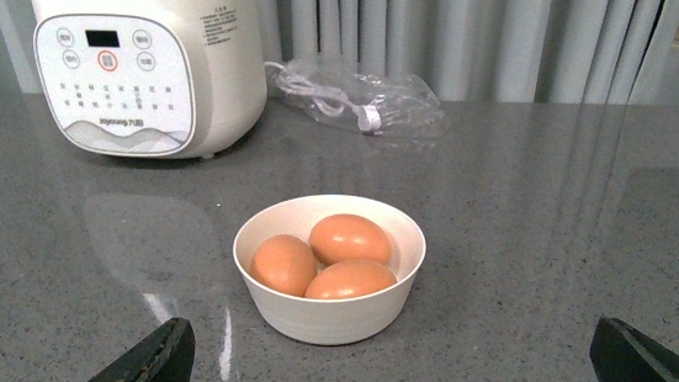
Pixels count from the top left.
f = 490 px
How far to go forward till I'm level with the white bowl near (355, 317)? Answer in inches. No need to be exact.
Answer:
5 in
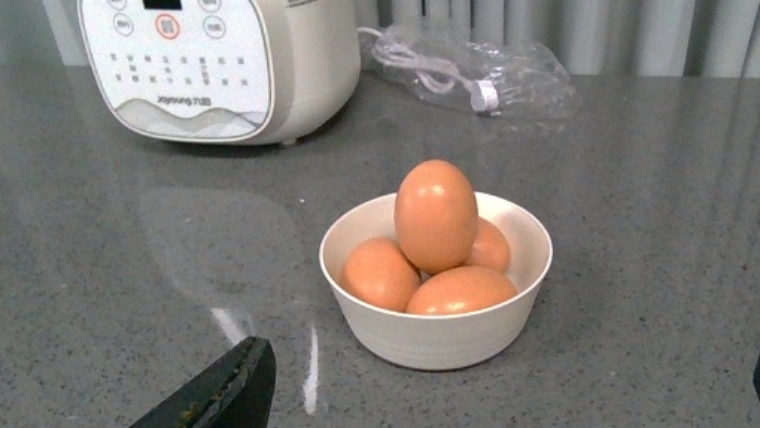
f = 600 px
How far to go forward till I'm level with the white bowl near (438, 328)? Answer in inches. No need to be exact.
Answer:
5 in
